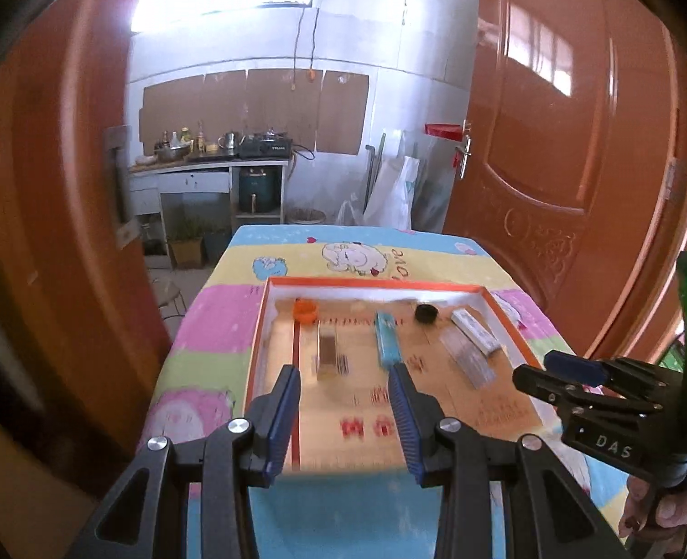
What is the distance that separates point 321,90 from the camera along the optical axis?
5.609ft

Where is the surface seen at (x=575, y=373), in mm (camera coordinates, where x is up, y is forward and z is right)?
(-67, 147, 174)

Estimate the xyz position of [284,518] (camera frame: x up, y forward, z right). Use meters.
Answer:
(-0.162, 0.137, -0.042)

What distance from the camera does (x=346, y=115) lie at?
183.7 centimetres

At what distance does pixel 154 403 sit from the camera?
0.633 feet

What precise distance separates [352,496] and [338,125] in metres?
2.157

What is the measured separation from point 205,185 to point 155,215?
0.478 meters

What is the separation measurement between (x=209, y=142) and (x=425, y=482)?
7.533 feet

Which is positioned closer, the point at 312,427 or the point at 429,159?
the point at 312,427

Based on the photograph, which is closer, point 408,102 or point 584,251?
point 584,251

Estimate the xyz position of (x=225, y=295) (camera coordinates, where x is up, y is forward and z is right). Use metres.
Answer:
(-0.019, 0.346, -0.156)

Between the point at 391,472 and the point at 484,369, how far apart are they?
14.3 centimetres

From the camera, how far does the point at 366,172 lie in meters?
2.050

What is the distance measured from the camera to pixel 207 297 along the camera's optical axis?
0.336 m

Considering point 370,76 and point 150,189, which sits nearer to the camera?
point 150,189

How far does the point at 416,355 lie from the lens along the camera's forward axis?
0.286 metres

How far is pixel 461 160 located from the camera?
3.250ft

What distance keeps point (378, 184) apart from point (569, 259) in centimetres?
130.0

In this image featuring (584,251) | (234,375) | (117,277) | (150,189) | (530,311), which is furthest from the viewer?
(150,189)

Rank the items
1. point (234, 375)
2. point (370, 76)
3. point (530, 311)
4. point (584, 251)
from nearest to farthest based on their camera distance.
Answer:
point (234, 375)
point (530, 311)
point (584, 251)
point (370, 76)

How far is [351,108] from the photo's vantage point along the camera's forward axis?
1.814m

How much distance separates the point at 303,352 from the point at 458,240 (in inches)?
19.20

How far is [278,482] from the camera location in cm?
16.1
